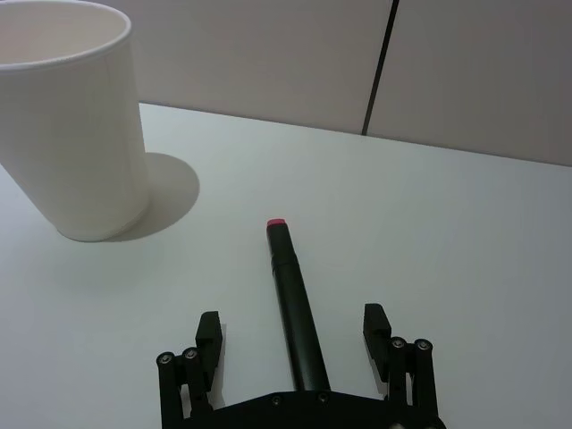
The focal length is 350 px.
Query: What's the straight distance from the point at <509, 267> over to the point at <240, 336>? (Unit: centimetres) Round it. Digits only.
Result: 18
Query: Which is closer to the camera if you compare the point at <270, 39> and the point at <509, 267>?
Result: point at <509, 267>
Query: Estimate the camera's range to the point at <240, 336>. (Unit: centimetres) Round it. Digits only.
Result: 19
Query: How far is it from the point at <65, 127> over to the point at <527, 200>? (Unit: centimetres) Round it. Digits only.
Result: 31
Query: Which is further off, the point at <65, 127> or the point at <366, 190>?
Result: point at <366, 190>
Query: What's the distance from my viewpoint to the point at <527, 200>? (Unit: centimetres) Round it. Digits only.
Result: 27
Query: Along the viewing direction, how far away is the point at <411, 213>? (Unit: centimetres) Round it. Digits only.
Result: 26
